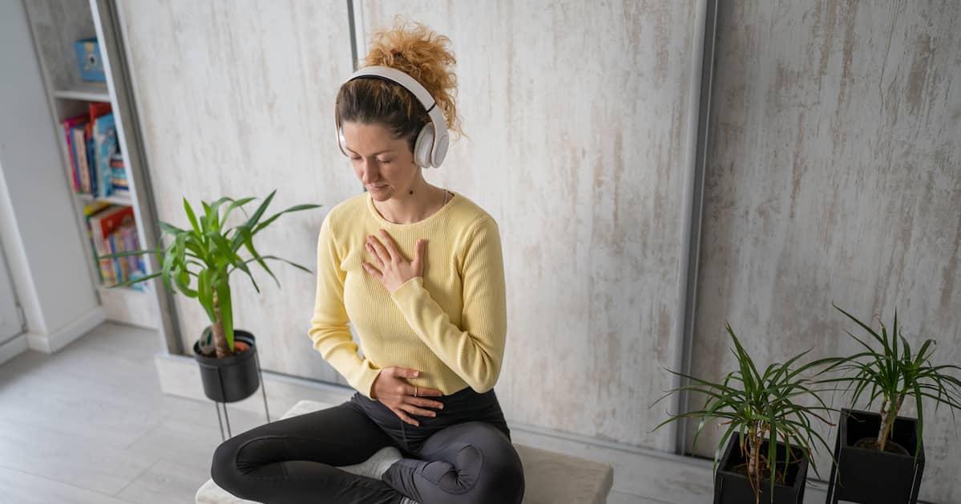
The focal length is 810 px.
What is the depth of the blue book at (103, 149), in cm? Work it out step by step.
Endpoints: (103, 115), (108, 196)
True span ≈ 29.9 cm
Span in the image = √((108 − 103)² + (196 − 115)²) = 81 px
Distance = focal length × true span ÷ span in the image = 810 × 29.9 ÷ 81 = 299.0 cm
